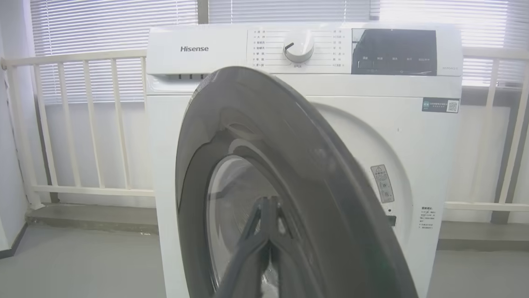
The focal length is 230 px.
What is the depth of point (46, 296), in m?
0.822
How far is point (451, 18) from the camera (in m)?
1.057
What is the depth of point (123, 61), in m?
1.132
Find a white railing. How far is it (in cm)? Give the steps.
Pixel: (508, 206)
Edges: (73, 54), (84, 193)
Apparent size = √((84 − 73)² + (193 − 54)²) = 139 px
Real size ≈ 74.6 cm
Distance = focal length × real size ÷ apparent size = 230 × 74.6 ÷ 139 = 123.4 cm
